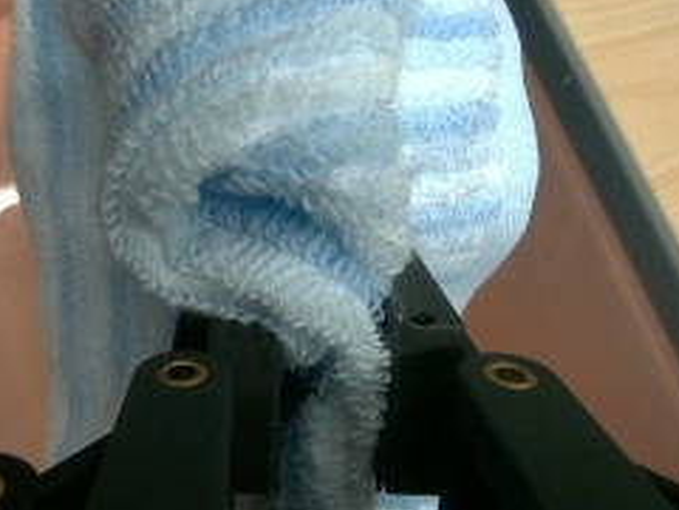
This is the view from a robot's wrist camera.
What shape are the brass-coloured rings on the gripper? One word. Round
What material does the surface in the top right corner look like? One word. Wood
Compute the depth of pixel (x=151, y=126) in camera coordinates. Answer in cm. 7.9 centimetres.
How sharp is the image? Somewhat soft and low resolution
